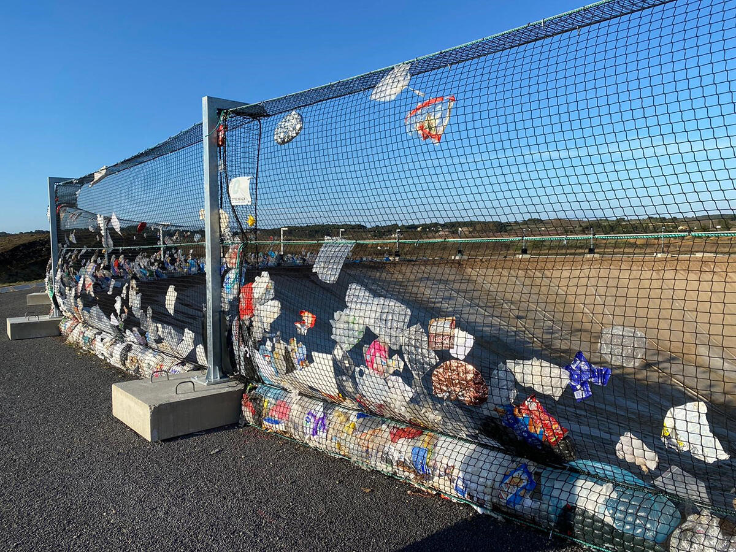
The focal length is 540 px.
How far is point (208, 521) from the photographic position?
9.66 feet

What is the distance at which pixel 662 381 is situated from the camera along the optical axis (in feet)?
18.9

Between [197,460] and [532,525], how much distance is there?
2.28m

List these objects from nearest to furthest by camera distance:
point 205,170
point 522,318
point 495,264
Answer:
point 205,170, point 495,264, point 522,318

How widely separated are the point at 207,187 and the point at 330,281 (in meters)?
1.70

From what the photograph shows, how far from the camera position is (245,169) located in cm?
466

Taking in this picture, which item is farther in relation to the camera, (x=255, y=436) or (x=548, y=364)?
(x=255, y=436)

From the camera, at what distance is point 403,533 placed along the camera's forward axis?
279cm

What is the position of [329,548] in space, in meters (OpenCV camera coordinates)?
(-0.19, 1.36, 2.67)

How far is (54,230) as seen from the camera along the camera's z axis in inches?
378

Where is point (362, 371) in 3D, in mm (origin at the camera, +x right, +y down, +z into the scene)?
(-39, 638, 3580)

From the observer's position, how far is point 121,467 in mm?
3699

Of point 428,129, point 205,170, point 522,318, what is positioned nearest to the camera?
point 428,129

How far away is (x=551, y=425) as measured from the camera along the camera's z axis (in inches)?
111

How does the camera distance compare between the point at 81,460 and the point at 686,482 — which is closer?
the point at 686,482

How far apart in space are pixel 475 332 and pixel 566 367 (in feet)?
17.2

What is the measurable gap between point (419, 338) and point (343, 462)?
44.4 inches

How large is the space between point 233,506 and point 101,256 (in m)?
5.82

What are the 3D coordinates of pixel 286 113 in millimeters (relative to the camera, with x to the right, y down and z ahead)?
(-666, -1319, 4355)

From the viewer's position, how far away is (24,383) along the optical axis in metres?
5.97

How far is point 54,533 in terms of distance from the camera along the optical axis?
284 centimetres

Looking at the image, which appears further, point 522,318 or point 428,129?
point 522,318

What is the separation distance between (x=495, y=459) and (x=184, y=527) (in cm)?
174
